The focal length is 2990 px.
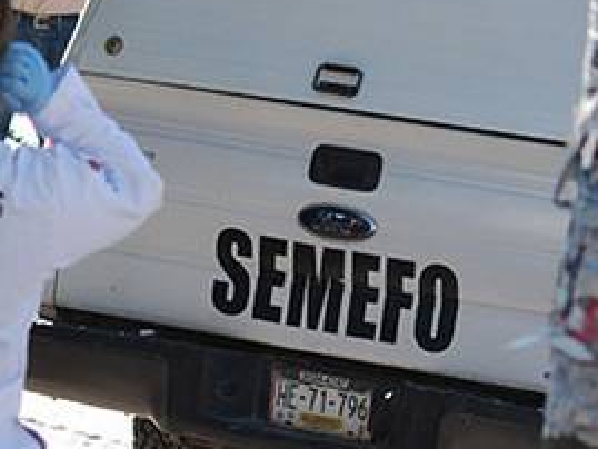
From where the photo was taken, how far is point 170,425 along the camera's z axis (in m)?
8.05

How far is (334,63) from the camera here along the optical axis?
26.5 ft

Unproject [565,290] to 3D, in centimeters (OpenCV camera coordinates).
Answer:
(35, 9, 396)

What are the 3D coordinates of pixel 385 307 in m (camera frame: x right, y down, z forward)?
(0.23, 0.22, 7.90)

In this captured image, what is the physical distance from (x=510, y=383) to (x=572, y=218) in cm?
386

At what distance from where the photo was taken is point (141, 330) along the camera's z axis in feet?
27.2

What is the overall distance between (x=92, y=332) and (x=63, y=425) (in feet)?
8.31

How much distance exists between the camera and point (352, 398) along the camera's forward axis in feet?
25.8

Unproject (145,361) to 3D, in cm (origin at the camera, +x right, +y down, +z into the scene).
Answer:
(-41, 37, 806)

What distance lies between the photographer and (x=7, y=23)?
14.6 feet

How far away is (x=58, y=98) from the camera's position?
4.60m

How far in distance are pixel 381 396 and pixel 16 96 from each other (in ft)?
11.4

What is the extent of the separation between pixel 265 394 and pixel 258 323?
209 mm

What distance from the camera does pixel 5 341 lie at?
174 inches

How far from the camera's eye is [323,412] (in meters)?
7.91

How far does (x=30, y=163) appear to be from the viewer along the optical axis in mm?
4447

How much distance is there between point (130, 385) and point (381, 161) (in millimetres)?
919
